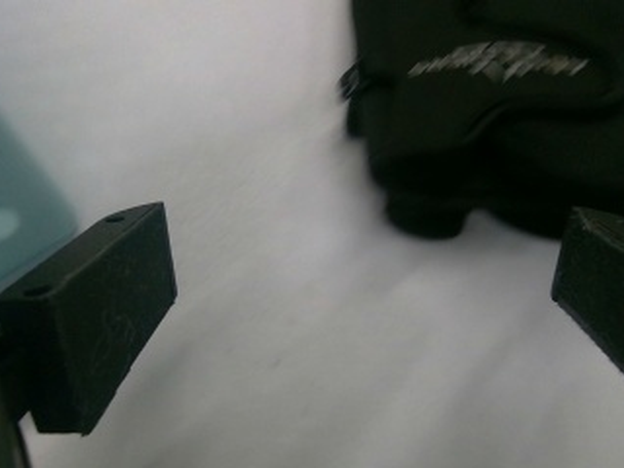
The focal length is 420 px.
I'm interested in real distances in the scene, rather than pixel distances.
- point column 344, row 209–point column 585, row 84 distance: 79 millimeters
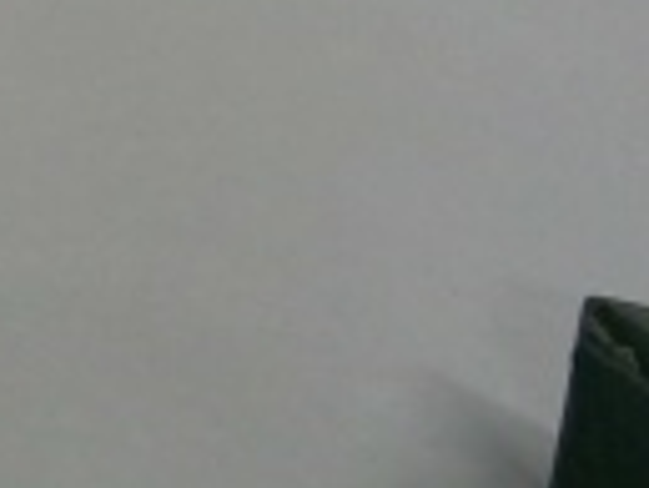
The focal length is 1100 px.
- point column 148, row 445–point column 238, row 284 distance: 21 millimeters
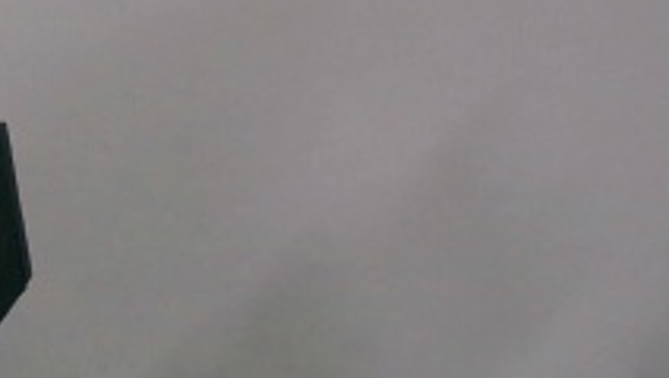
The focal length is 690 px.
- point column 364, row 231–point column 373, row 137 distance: 26 millimeters
